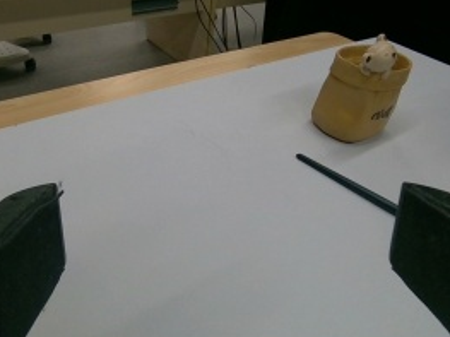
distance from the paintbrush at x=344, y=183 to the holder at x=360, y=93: 9 centimetres.
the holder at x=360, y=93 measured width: 7 centimetres.
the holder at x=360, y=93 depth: 35 centimetres.
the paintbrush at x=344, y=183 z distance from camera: 33 centimetres.
